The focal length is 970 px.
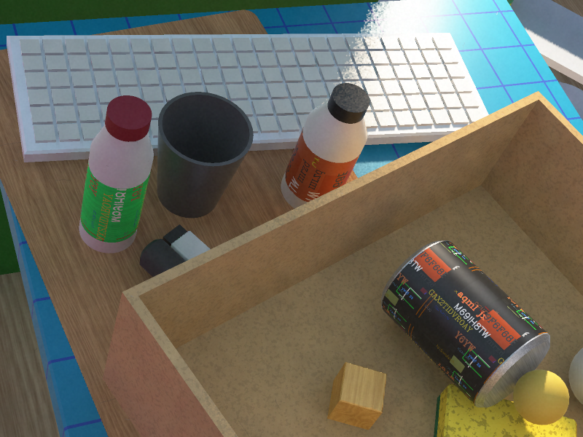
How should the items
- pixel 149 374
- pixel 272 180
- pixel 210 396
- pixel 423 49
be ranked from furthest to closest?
pixel 423 49, pixel 272 180, pixel 210 396, pixel 149 374

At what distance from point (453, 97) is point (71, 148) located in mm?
366

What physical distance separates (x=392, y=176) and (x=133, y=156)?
19.0 centimetres

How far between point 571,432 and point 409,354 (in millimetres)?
133

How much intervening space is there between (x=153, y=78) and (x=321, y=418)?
0.330 meters

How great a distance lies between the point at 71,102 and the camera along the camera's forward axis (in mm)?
802

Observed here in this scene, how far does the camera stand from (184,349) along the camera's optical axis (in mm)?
713

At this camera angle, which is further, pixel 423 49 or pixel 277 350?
pixel 423 49

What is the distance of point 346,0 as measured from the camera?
1.315m

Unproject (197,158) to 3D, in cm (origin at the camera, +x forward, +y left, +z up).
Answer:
(80.2, 7.8, 5.0)

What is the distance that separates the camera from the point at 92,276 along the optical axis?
2.402 ft

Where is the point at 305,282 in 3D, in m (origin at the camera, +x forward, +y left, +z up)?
(0.774, -0.011, -0.051)

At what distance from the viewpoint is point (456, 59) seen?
0.957 meters

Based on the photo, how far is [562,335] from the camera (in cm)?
81.0

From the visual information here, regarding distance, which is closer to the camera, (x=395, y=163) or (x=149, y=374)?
(x=149, y=374)

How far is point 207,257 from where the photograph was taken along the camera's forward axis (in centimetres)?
62.3

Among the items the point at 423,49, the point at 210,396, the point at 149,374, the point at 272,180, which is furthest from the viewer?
the point at 423,49

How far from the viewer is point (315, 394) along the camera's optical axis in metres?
0.719

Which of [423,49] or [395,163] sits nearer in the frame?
[395,163]

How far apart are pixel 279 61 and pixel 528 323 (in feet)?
1.143

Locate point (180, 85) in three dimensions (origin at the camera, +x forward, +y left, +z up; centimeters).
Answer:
(84.8, 9.7, 11.6)

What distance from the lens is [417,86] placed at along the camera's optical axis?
920 mm

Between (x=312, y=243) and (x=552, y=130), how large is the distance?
0.230m
